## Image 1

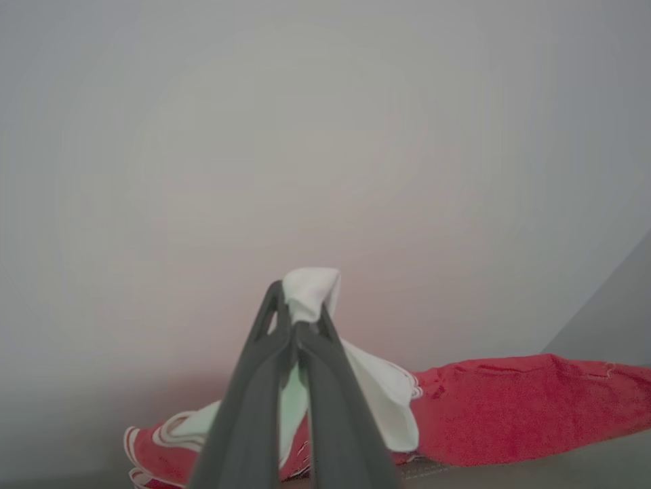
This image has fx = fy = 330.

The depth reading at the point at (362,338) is 0.36 meters.
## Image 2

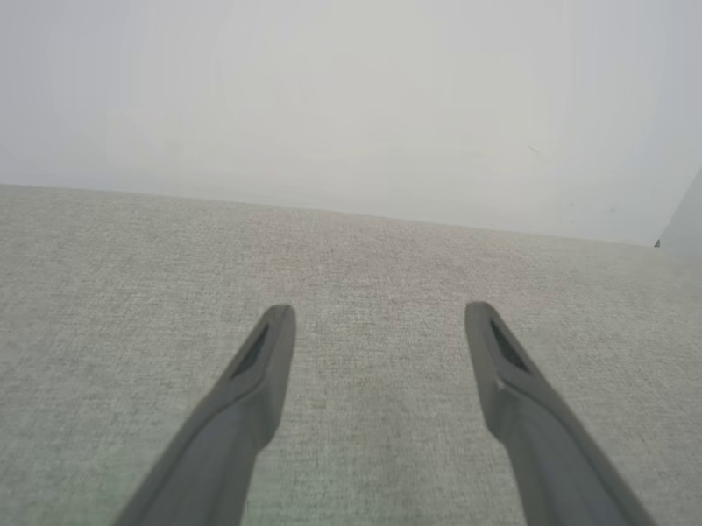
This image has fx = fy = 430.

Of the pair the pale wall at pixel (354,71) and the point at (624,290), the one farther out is the pale wall at pixel (354,71).
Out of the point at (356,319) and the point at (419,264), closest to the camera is the point at (356,319).
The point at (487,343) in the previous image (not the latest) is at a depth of 0.41 meters.
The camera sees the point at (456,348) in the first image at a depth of 0.40 meters.
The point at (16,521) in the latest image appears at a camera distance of 0.12 meters.
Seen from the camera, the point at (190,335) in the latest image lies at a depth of 0.18 meters.
